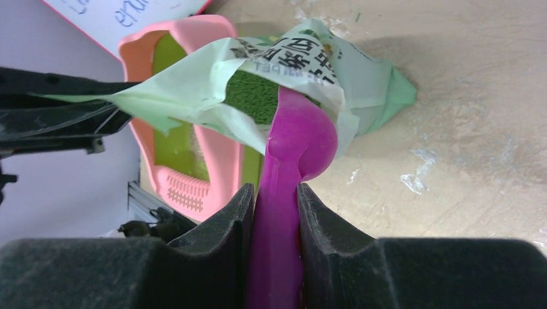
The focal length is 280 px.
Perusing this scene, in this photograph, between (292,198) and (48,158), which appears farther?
(48,158)

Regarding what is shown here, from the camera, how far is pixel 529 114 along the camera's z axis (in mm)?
284

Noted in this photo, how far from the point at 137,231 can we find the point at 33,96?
477mm

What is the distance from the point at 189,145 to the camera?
25.92 inches

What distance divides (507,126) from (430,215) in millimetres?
132

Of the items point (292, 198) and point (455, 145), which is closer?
point (292, 198)

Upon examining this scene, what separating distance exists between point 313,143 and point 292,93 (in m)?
0.05

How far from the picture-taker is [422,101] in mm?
345

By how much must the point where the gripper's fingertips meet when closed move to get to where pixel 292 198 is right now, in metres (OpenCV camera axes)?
(0.008, 0.003, -0.021)

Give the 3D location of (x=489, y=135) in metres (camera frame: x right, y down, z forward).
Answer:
(0.233, -0.026, 0.307)

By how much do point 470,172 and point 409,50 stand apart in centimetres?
16.4

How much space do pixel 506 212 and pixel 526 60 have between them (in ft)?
0.53

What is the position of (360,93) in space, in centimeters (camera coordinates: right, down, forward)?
(8.2, -6.7, 28.3)

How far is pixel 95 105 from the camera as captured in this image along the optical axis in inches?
9.62

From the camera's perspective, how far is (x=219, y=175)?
1.448ft

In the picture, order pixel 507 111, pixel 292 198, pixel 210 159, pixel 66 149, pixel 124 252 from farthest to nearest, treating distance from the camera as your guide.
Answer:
1. pixel 210 159
2. pixel 507 111
3. pixel 66 149
4. pixel 292 198
5. pixel 124 252

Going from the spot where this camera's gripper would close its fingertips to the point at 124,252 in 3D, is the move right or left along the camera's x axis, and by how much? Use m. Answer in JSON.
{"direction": "left", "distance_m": 0.017}

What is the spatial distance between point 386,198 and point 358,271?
1.212 ft

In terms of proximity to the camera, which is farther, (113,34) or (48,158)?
(48,158)

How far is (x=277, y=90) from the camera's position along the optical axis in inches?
8.83

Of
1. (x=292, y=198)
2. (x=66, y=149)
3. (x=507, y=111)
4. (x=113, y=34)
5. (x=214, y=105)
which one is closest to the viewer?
(x=292, y=198)

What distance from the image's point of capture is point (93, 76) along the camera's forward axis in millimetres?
752

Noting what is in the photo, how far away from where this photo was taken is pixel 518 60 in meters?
0.28

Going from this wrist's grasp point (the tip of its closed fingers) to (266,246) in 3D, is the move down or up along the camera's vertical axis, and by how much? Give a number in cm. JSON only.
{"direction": "down", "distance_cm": 1.8}

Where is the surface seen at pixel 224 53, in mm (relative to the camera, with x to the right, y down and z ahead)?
(-45, -88, 231)

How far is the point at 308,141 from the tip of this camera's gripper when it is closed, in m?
0.04

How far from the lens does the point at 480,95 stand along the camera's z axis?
1.010 ft
